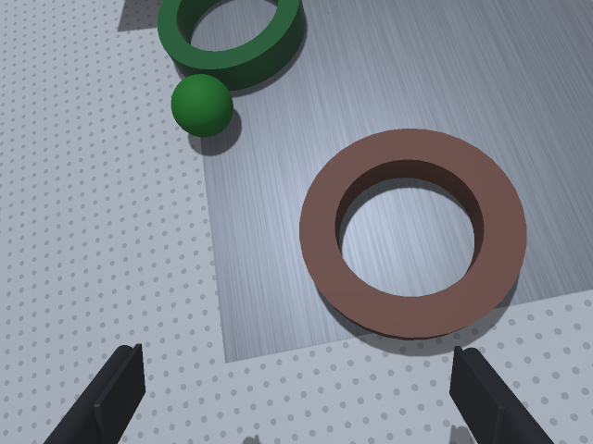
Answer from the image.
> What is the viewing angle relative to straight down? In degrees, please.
22°.
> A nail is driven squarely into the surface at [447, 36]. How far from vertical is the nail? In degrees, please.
0°.
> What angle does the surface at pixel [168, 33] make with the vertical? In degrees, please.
90°.
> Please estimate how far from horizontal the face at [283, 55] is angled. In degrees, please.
90°.
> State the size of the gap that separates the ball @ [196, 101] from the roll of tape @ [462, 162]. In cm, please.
7.6cm.
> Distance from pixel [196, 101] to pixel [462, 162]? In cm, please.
15.9cm.
